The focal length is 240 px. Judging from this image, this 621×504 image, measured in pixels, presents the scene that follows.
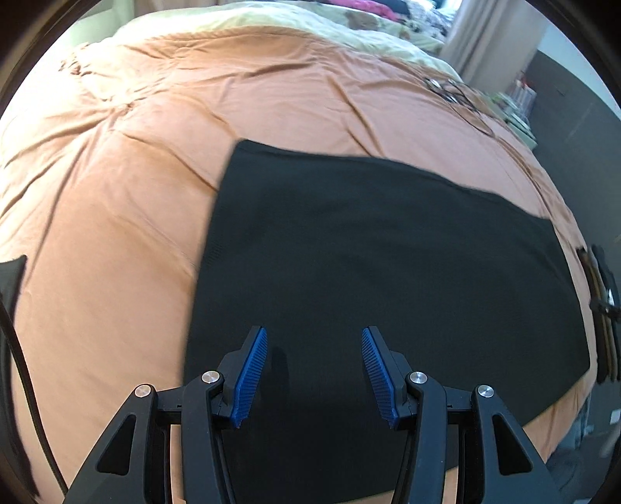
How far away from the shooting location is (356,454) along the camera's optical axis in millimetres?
117

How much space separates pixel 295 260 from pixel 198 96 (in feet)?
1.197

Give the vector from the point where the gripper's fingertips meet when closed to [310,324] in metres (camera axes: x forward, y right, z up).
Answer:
(0.024, 0.000, -0.001)

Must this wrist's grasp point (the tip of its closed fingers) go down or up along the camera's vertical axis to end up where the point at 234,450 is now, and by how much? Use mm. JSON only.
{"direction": "down", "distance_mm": 74}

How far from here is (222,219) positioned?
181 mm

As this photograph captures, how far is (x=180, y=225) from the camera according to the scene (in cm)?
17.9

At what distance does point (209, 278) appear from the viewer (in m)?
0.157

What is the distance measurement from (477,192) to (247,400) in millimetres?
355

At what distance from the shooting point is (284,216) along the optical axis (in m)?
0.191

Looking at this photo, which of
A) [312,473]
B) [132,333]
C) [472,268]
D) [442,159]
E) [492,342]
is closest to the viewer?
[312,473]

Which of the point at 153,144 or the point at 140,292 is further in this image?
the point at 153,144

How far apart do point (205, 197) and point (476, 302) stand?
26.8cm

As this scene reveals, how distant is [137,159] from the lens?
0.211m

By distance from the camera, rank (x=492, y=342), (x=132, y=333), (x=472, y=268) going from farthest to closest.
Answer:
(x=472, y=268) → (x=492, y=342) → (x=132, y=333)

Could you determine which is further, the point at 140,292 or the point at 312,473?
the point at 140,292

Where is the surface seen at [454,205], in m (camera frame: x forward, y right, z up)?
(0.236, 0.166, 0.074)

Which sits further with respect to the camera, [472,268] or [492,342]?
[472,268]

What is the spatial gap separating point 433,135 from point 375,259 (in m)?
0.330

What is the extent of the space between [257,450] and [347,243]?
162mm

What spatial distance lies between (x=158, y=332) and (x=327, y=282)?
0.418 ft

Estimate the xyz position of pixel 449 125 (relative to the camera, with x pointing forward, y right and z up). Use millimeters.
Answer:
(390, 302, 317)

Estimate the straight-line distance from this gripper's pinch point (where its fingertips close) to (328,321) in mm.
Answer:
29

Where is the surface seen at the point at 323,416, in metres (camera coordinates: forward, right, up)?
(0.128, 0.008, -0.091)

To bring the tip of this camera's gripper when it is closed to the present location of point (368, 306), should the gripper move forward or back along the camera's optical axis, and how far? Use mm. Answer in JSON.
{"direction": "forward", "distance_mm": 36}

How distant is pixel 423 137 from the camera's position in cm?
32.8

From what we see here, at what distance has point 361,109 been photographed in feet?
1.094

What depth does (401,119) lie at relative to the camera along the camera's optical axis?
0.344 m
